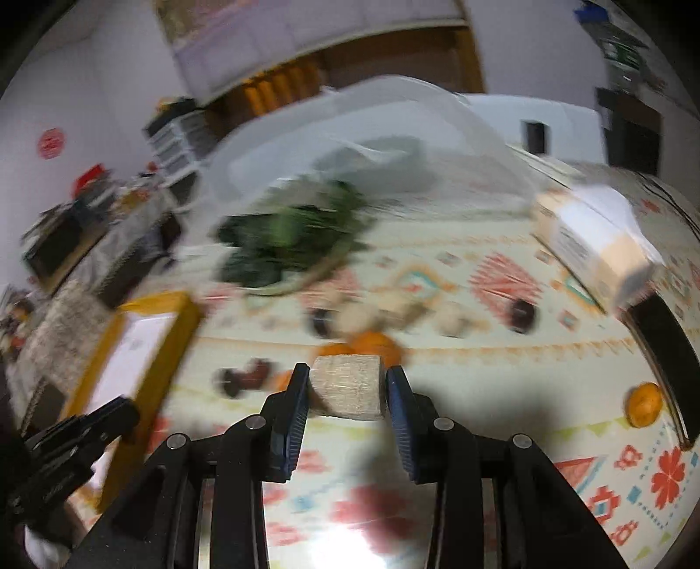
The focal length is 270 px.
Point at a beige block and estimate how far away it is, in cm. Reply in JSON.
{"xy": [348, 391], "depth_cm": 10.8}
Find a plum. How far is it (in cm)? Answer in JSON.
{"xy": [522, 314], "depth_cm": 17.8}
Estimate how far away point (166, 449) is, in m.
0.059
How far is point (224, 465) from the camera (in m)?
0.057
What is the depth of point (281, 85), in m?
1.134
